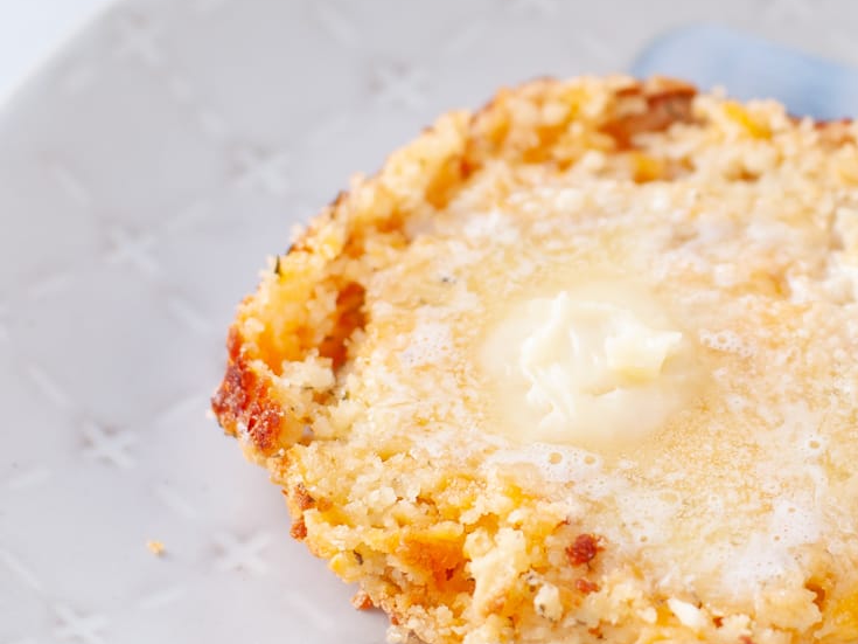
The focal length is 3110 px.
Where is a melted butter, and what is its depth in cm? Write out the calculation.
Location: (591, 368)
Endpoints: (483, 362), (699, 373)
Size in the image = sqrt((699 - 483)^2 + (373 - 362)^2) = 216 px
Real size ≈ 2.1 cm
Depth = focal length * real size / size in the image = 3110 * 2.1 / 216 = 30.2 cm
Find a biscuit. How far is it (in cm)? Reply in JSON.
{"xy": [671, 402], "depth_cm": 30.6}
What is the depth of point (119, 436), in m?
0.320
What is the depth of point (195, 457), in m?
0.319
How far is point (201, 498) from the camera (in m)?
0.315
